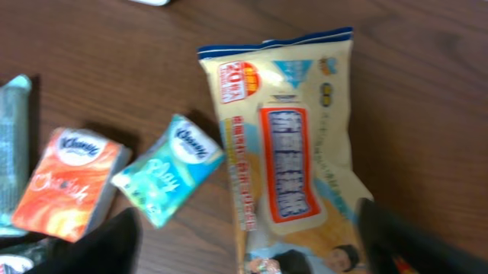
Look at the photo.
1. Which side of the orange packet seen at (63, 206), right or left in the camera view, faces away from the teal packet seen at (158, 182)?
left
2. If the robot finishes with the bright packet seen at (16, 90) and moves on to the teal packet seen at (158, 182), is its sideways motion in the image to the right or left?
right
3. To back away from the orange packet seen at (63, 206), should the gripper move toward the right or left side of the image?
right
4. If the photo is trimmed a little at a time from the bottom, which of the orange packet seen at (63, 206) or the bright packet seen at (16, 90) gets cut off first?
the orange packet
